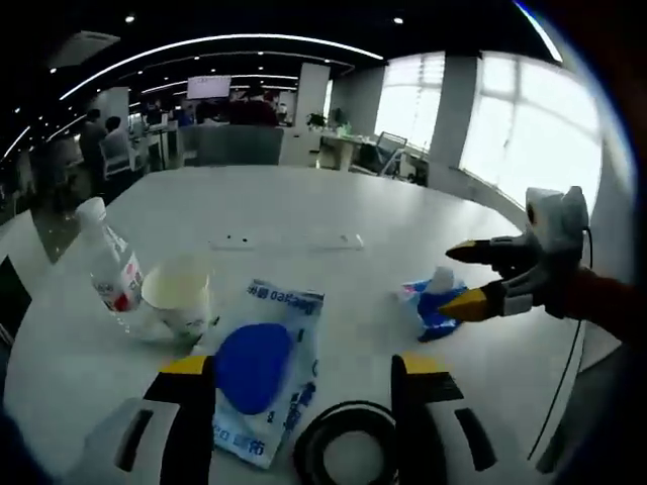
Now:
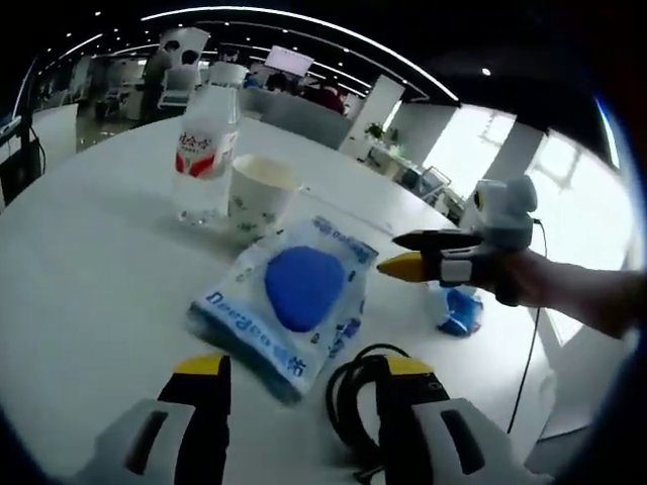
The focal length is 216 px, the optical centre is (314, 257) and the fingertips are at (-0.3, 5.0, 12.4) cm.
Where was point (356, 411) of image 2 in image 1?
[324, 469]
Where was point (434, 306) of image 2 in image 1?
[409, 321]
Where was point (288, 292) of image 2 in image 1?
[238, 381]
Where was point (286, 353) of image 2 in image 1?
[246, 438]
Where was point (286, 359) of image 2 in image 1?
[247, 442]
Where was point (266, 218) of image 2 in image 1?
[193, 324]
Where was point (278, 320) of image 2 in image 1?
[235, 409]
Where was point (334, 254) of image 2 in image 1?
[275, 320]
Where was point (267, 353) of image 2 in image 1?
[228, 445]
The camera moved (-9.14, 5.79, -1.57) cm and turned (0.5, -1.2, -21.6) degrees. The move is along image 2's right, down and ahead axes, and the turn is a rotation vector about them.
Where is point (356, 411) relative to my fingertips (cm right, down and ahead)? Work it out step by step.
Match in image 1: (324, 469)
Lens distortion: too large to triangulate
Depth ≈ 13.5 cm
Right of the camera ≈ 3.3 cm
Down from the camera ≈ 12.2 cm
From the fingertips = (right, down, depth) - fingertips = (3.3, 12.2, 13.5) - (-0.3, 5.0, 12.4) = (3.6, 7.2, 1.1) cm
If I closed now, would that point be between the fingertips? no
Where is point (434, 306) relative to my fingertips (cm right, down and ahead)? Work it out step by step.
Match in image 1: (409, 321)
Lens distortion: too large to triangulate
Depth ≈ 29.7 cm
Right of the camera ≈ 19.0 cm
Down from the camera ≈ 7.9 cm
From the fingertips = (right, down, depth) - fingertips = (19.0, 7.9, 29.7) - (-0.3, 5.0, 12.4) = (19.3, 2.9, 17.3) cm
If I closed now, would that point be between the fingertips? no
